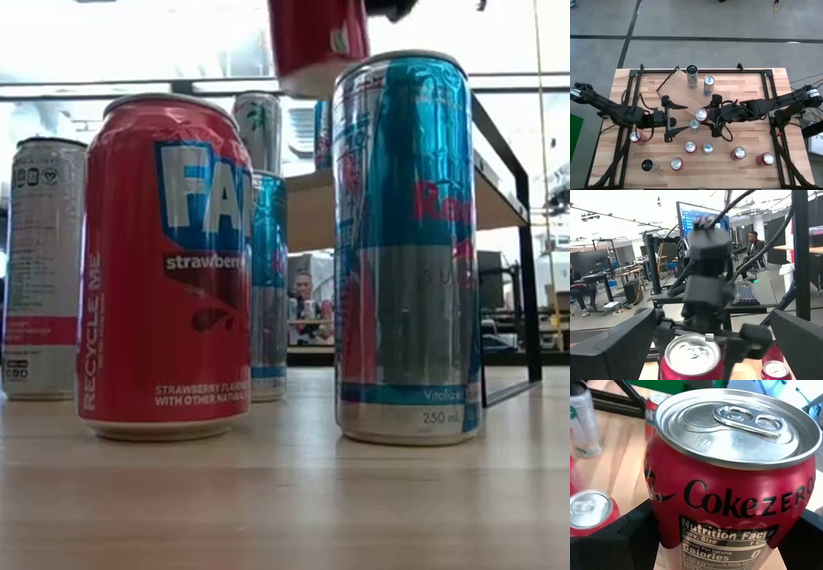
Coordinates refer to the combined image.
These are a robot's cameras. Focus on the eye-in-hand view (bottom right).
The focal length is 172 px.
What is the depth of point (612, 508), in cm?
22.4
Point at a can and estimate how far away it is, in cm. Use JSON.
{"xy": [734, 485], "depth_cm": 5.6}
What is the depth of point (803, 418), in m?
0.076
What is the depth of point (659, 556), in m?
0.300
